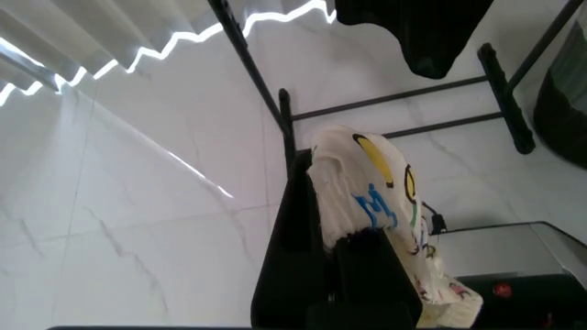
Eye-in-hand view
- 1000mm: is the surface at (292, 31) farther than that from the camera?
A: Yes
B: No
- A
- Check: the surface at (96, 285) nearer than 400mm to camera?
A: Yes
B: No
- B
- Please give distance of the surface at (527, 254) from the surface at (55, 24).
A: 936mm
B: 516mm
C: 1697mm
D: 285mm
- C
